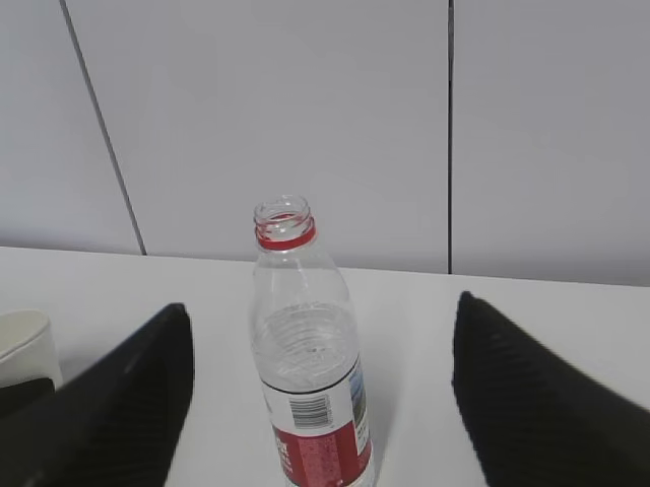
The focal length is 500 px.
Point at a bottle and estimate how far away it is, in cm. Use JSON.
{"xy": [310, 365], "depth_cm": 28.1}
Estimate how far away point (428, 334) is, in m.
0.48
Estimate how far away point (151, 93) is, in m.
0.57
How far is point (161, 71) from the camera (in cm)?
54.9
